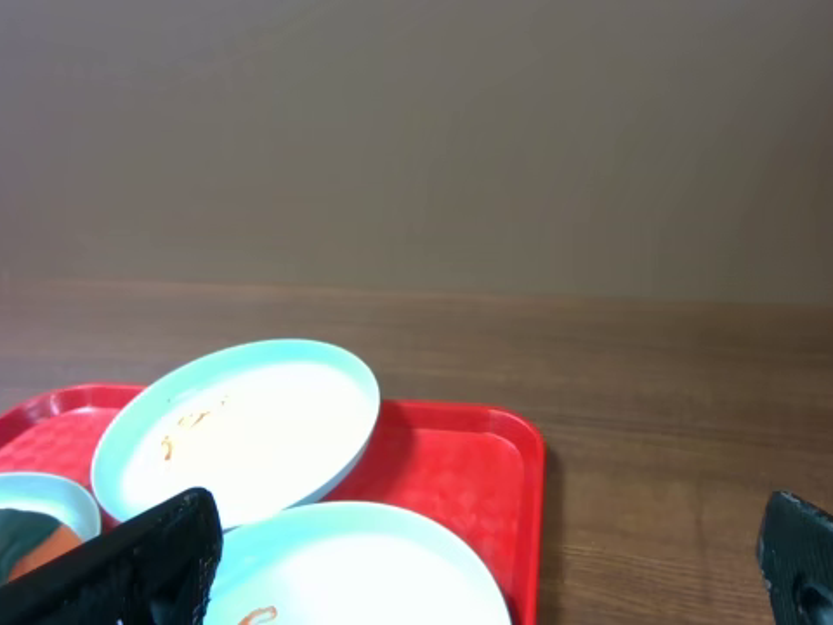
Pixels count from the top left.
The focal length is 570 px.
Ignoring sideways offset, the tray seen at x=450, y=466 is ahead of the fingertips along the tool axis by 22 cm.
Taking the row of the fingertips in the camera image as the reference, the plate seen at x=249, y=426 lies above it.
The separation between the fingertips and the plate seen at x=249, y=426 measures 35 cm.
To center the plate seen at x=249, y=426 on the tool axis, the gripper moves 17 cm to the left and 17 cm down.
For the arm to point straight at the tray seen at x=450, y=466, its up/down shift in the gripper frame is 18 cm down.
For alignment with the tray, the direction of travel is left.
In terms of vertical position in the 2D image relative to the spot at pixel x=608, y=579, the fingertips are further up.
